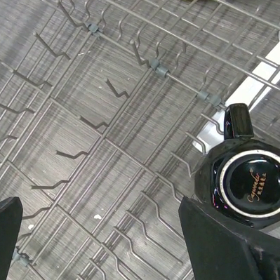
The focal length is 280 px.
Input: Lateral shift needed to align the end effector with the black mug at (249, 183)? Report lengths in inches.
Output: right by 4.1
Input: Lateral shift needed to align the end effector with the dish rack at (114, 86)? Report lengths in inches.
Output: right by 0.7
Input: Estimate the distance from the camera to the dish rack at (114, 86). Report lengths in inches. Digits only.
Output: 15.4
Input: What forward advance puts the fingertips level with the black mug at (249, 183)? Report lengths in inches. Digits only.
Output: 1.3
